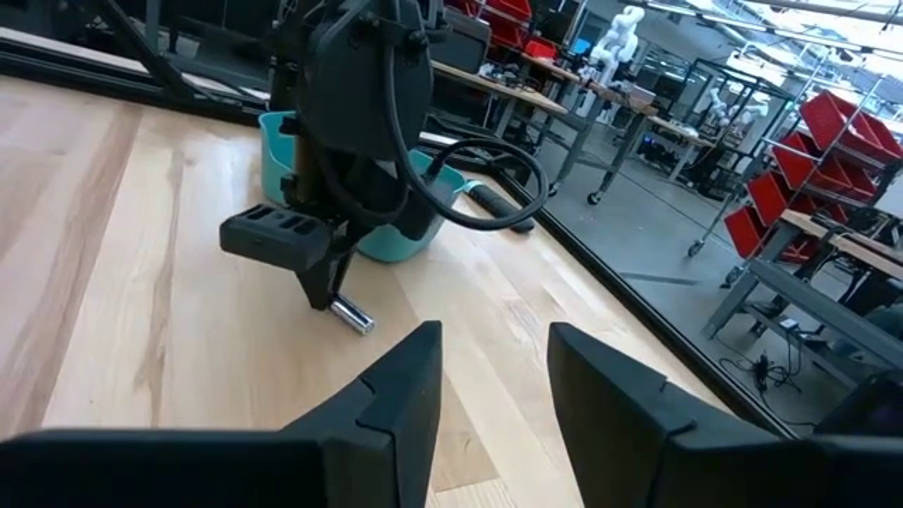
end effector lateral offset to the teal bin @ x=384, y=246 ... left 7.9 cm
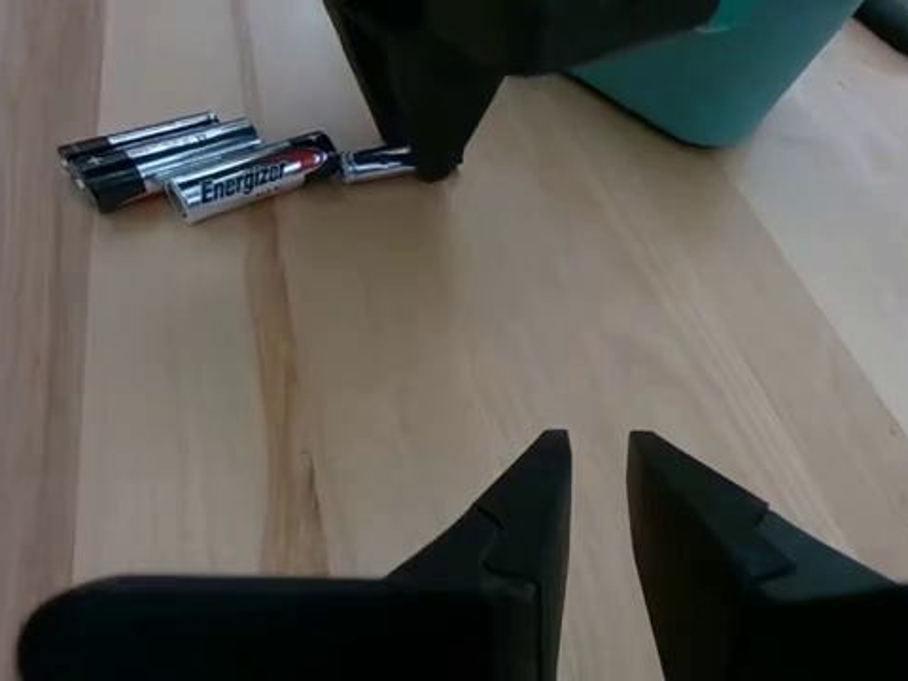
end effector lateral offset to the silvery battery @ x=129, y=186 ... left 12.7 cm
